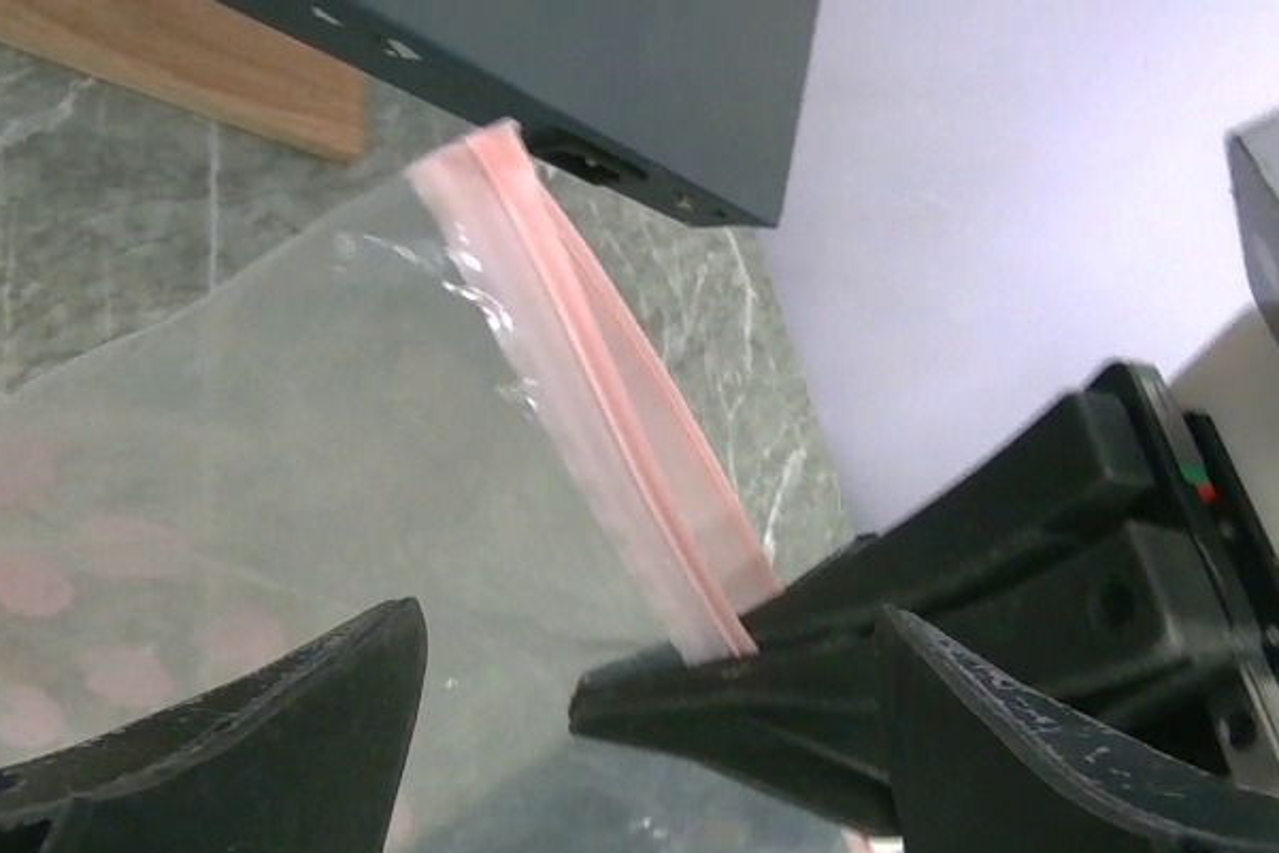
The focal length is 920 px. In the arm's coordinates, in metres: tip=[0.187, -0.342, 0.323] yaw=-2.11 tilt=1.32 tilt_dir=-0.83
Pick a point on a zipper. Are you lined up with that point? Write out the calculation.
Zipper: at (605, 426)
Where the gripper would land if lowered straight down: (70, 716)
Error right in the picture ≈ -0.011 m (measured parallel to the ground, though from here the point appears right of the landing spot)
Error up in the picture ≈ 0.031 m
Picture right, in the arm's axes = (cos(yaw), sin(yaw)) = (cos(-2.11), sin(-2.11)) = (-0.513, -0.858)
Picture up, in the arm's axes = (-sin(yaw), cos(yaw)) = (0.858, -0.513)
Move = error right × picture right + error up × picture up = -0.011 × (-0.513, -0.858) + 0.031 × (0.858, -0.513) = (0.032, -0.006) m
Goal = tip + move = (0.187, -0.342) + (0.032, -0.006) = (0.219, -0.348) m
Length of the move = √(0.032² + (-0.006)²) = 0.033 m
Lined up (within 0.02 m)? 0.033 ≥ 0.02, so no
